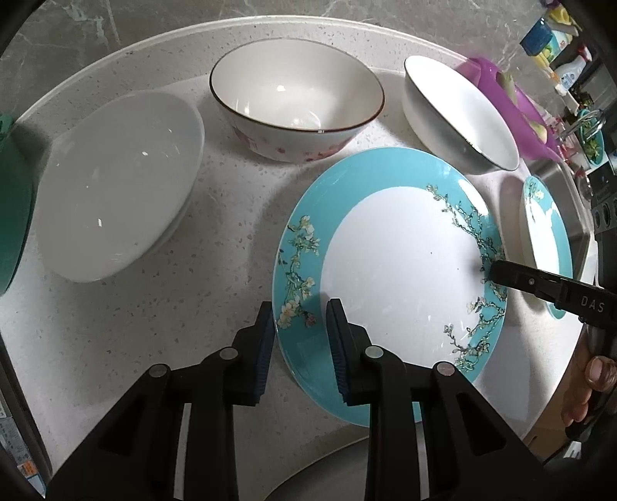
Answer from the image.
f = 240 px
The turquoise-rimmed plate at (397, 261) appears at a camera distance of 15.2 cm.
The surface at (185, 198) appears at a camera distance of 12.5 cm.
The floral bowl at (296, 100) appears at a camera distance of 19.3 cm.
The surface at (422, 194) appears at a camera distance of 16.8 cm.
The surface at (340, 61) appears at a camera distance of 16.4 cm.
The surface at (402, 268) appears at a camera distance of 15.2 cm.
